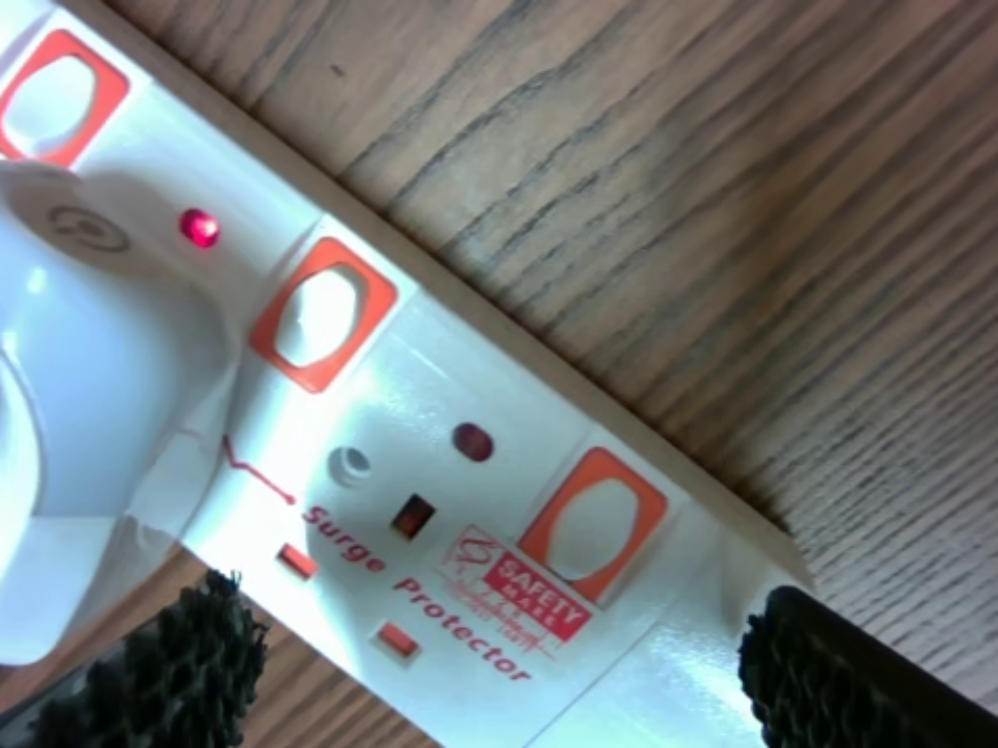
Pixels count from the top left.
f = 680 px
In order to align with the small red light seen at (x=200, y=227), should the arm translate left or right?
Left
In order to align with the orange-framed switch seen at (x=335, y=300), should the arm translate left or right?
Left
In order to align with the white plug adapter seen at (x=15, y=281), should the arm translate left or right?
Left
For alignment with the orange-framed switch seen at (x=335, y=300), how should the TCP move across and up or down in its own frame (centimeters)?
Left 2.8 cm; up 3.7 cm
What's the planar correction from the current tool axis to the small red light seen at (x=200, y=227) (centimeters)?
Left 5.0 cm; up 4.8 cm
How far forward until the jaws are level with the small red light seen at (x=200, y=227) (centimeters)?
3.4 cm
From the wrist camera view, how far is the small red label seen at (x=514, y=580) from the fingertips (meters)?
0.014 m
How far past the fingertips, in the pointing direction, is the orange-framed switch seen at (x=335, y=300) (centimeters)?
3.0 cm
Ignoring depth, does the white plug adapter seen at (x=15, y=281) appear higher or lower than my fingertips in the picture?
Higher
